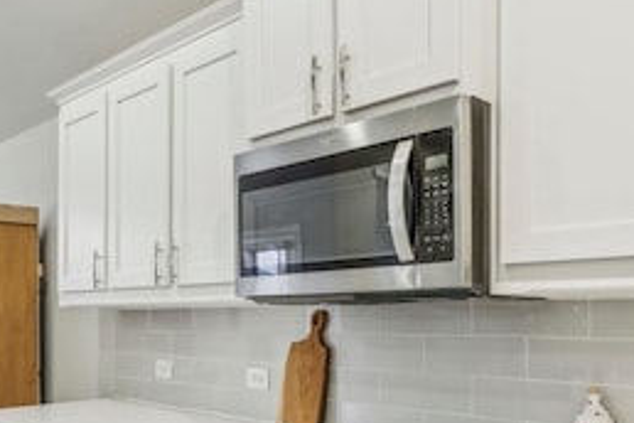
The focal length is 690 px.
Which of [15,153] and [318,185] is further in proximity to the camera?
[15,153]

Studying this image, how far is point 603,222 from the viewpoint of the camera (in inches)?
55.6

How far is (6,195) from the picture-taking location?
4535 mm

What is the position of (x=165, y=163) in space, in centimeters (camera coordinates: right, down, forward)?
(-55, -16, 258)

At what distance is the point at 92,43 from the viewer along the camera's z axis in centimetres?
343

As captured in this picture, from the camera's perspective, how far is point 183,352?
2980 mm

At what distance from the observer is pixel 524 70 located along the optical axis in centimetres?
158

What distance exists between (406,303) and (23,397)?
103 inches

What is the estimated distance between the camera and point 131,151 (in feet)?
9.02

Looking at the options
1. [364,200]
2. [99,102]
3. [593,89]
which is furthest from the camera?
[99,102]

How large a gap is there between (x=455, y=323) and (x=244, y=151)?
2.64ft

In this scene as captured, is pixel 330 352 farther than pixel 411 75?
Yes

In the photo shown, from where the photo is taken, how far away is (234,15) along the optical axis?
7.79 feet

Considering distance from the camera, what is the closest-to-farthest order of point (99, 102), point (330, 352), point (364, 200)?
point (364, 200) → point (330, 352) → point (99, 102)

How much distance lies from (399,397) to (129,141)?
146 centimetres

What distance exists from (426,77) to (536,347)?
2.46 feet

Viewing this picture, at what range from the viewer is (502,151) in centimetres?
159

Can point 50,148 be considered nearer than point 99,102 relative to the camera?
No

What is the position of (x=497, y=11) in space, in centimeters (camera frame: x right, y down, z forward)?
(40, -43, 166)

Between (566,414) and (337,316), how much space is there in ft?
2.78

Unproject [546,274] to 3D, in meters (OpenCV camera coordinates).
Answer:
(0.49, 0.14, 1.49)

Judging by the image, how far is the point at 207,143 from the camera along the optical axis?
95.8 inches

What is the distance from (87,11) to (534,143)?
2373mm
